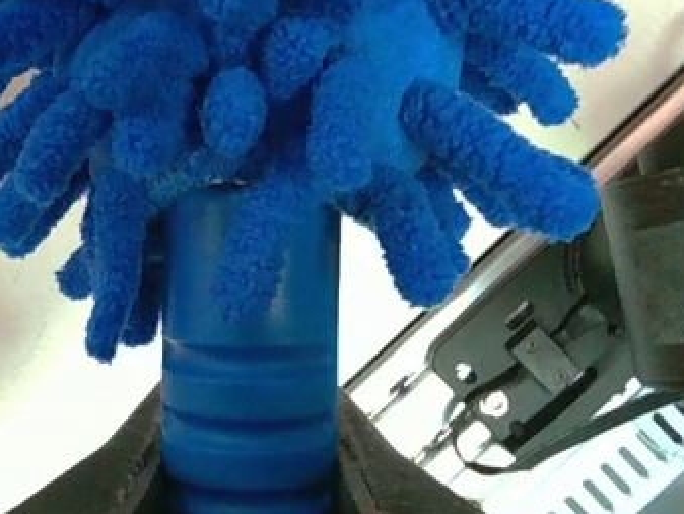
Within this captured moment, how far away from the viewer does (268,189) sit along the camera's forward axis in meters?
0.10

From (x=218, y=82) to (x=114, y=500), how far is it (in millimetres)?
49

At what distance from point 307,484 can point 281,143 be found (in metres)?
0.04

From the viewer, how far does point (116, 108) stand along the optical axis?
0.291 ft

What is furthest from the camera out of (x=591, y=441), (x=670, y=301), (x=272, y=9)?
(x=591, y=441)

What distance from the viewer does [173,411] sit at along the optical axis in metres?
0.10

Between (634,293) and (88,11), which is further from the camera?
(634,293)

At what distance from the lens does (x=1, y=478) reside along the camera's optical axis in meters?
0.36

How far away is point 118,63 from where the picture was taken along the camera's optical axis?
8.6 cm

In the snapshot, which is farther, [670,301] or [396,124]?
[670,301]

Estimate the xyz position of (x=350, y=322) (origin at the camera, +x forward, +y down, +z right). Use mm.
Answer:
(369, 30, 3)

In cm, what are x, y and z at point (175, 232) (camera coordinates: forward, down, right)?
(10.3, -0.3, -2.2)

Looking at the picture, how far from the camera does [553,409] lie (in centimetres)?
36.4

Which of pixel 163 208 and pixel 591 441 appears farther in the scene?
pixel 591 441

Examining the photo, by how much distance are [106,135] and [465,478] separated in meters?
0.31

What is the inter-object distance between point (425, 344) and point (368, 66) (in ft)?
0.94

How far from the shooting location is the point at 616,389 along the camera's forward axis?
1.198 feet

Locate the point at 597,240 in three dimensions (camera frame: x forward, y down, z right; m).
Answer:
(0.348, -0.006, 0.106)

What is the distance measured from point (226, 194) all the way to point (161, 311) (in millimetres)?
22

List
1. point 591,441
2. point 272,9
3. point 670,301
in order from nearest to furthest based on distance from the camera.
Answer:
point 272,9 < point 670,301 < point 591,441

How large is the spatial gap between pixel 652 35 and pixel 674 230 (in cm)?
17.3

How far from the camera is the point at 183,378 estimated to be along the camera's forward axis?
103 millimetres

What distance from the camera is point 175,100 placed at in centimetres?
9.2
